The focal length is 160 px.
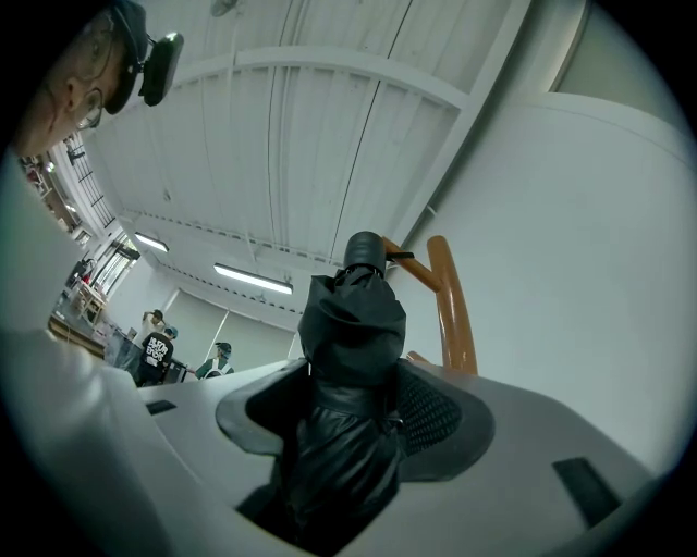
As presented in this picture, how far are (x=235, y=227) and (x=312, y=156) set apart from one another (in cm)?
139.2

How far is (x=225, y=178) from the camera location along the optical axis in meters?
1.285

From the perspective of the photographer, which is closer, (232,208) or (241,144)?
(241,144)

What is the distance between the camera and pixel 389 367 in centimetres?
9.1

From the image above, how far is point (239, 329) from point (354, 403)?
410.6cm

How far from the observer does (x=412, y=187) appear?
3.884 feet

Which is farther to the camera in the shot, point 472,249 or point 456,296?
point 472,249

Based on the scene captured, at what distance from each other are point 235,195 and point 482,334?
226.6 cm

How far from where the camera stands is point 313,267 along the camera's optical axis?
2.000m

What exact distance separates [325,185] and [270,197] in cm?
58.9

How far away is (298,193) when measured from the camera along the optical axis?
137.9 cm

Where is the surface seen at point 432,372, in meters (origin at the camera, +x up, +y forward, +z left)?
(-0.049, 0.075, -0.043)

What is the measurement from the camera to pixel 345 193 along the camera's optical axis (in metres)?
1.326

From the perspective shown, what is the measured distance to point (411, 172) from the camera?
1.093m

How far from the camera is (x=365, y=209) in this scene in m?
1.423

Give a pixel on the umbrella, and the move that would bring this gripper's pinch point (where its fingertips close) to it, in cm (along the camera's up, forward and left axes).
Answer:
(351,358), offset (0.9, -1.9, -0.7)

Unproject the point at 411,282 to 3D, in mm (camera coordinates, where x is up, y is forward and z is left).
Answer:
(-18, 1280, -481)

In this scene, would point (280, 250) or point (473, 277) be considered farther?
point (280, 250)
